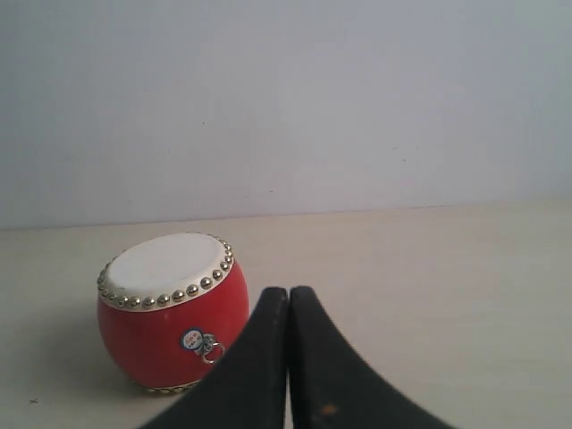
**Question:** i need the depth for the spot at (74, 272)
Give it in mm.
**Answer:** Its depth is about 621 mm.

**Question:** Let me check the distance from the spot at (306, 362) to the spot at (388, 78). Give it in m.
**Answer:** Somewhere around 0.589 m.

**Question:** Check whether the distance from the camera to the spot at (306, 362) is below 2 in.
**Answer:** no

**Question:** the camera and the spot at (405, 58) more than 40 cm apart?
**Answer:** yes

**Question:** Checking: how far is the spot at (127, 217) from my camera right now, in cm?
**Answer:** Estimated at 76.3 cm.

